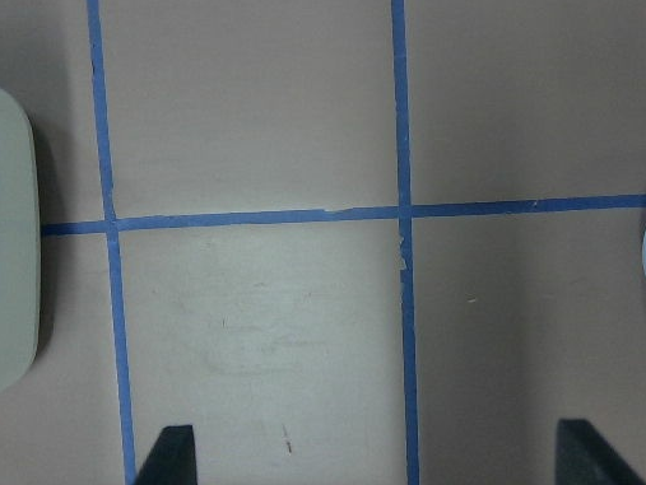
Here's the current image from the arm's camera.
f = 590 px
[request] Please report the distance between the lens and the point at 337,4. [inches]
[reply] 17.7 in
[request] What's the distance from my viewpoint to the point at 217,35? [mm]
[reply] 459 mm
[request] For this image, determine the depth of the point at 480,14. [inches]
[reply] 17.4 in
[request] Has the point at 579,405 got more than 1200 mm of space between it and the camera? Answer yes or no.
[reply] no
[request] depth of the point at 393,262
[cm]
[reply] 47.1 cm
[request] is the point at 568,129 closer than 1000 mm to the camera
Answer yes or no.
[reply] yes
